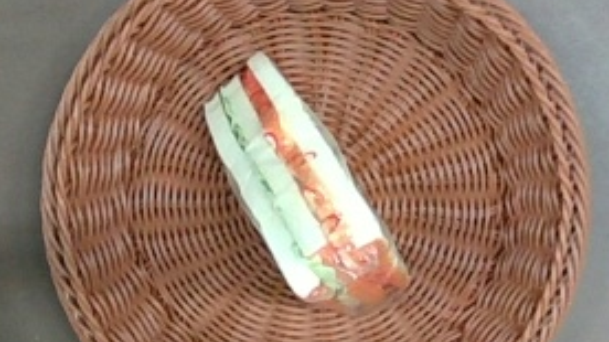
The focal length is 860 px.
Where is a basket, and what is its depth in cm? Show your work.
Location: (118, 279)
Edges: (40, 200), (590, 200)
Span in pixels = 590 - 40 = 550 px
Real span: about 29.4 cm
Distance from the camera = focal length * real span / span in pixels = 860 * 29.4 / 550 = 46.0 cm
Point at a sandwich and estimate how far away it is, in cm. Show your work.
Location: (298, 179)
Edges: (250, 217), (345, 161)
Span in pixels = sqrt((345 - 250)^2 + (217 - 161)^2) = 110 px
Real span: about 5.4 cm
Distance from the camera = focal length * real span / span in pixels = 860 * 5.4 / 110 = 42.2 cm
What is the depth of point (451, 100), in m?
0.488
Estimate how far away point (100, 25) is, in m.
0.507
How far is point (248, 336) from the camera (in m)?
0.513
